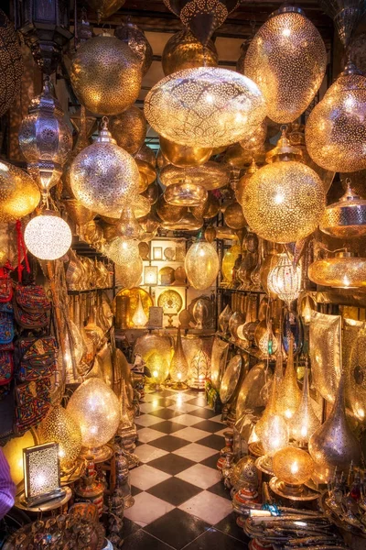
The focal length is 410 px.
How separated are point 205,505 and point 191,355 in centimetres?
285

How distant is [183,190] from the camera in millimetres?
1961

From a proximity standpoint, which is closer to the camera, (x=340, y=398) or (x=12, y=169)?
(x=12, y=169)

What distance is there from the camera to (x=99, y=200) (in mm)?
1322

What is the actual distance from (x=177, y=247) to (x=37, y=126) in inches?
199

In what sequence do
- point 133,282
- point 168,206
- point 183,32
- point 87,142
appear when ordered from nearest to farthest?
point 183,32
point 87,142
point 168,206
point 133,282

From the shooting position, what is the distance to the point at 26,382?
160 centimetres

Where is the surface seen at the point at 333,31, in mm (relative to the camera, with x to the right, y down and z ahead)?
(725, -1169, 1969)

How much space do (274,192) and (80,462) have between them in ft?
5.80

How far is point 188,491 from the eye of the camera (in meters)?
3.02

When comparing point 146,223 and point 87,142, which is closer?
point 87,142

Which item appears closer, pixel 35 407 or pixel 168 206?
pixel 35 407

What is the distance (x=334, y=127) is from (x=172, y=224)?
5.91 feet

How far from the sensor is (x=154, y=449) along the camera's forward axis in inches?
148

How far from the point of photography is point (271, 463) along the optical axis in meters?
2.32

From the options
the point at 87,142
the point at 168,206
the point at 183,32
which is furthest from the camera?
the point at 168,206

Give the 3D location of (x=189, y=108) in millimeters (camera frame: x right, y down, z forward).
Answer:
(16, -397, 978)

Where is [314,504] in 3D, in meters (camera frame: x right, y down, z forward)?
(0.66, 1.15, 2.05)

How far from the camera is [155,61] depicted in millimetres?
2613

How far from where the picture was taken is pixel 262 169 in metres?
1.33

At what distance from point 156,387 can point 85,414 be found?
364cm

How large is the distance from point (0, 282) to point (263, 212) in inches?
38.3

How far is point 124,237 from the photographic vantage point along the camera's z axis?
8.68 ft
